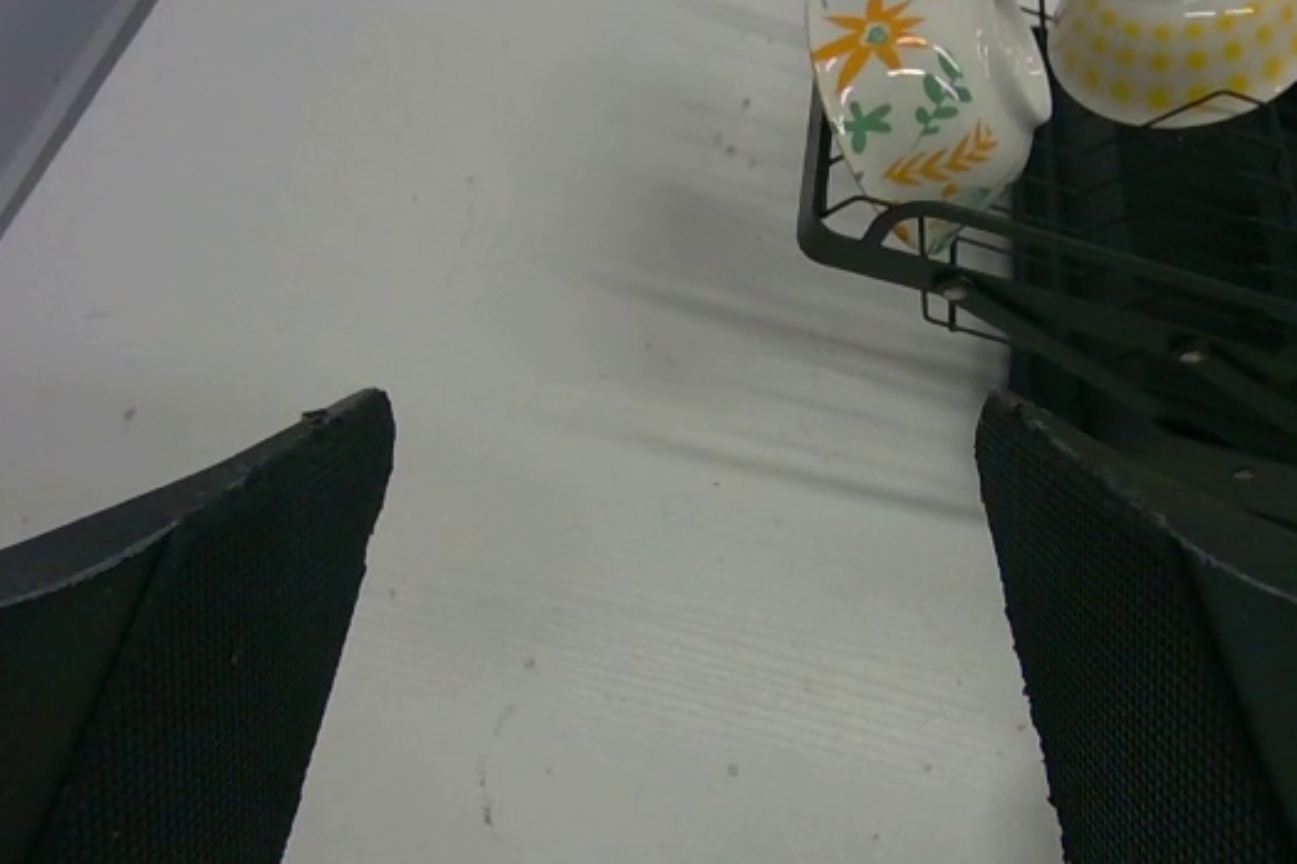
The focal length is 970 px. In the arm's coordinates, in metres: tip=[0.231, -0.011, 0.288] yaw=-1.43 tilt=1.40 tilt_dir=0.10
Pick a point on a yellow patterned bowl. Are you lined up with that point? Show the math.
Yellow patterned bowl: at (1191, 6)
Going straight down, the gripper lands at: (515, 722)
Gap right in the picture ≈ 0.234 m
Gap up in the picture ≈ 0.260 m
Picture right, in the arm's axes = (cos(yaw), sin(yaw)) = (cos(-1.43), sin(-1.43)) = (0.140, -0.990)
Picture up, in the arm's axes = (-sin(yaw), cos(yaw)) = (0.990, 0.140)
Move = gap right × picture right + gap up × picture up = 0.234 × (0.140, -0.990) + 0.260 × (0.990, 0.140) = (0.290, -0.195) m
Target = tip + move = (0.231, -0.011) + (0.290, -0.195) = (0.521, -0.206) m
Distance to move = √(0.290² + (-0.195)²) = 0.349 m
Lined up (within 0.02 m)? 0.349 ≥ 0.02, so no
